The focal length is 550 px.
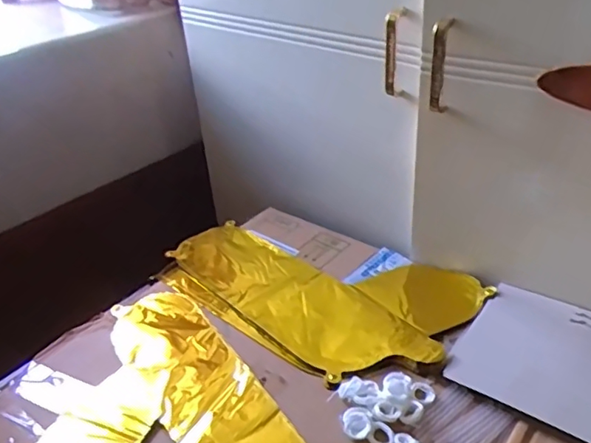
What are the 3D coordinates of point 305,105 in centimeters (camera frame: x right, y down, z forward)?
(2.4, -27.6, 132.3)

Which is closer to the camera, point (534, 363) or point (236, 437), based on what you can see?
point (236, 437)

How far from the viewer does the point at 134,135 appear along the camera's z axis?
130.7cm

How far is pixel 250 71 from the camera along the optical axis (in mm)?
1208

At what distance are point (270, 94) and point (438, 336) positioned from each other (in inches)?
30.66

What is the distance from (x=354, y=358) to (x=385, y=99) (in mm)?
943

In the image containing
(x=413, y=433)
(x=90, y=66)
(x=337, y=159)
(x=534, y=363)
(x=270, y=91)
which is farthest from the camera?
(x=337, y=159)

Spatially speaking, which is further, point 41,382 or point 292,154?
point 292,154

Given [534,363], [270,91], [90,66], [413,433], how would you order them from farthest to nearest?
[270,91], [90,66], [534,363], [413,433]

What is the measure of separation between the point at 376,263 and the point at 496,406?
26.8cm

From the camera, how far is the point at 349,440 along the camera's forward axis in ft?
1.737

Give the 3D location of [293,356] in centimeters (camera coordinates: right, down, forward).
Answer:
(-0.2, 15.5, 63.3)

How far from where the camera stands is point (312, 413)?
0.562 meters

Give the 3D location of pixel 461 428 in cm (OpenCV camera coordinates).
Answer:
(16.1, 20.1, 53.9)

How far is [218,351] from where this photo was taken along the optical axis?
637 millimetres

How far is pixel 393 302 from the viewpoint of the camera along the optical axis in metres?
0.694

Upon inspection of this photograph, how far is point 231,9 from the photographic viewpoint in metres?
1.166

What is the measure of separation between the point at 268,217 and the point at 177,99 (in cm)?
59.9

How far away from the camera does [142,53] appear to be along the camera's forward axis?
1176 millimetres

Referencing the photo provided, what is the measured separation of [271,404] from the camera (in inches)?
22.54

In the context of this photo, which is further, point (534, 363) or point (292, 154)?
point (292, 154)

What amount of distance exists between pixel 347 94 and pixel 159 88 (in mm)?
453

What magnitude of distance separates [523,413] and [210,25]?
881 mm
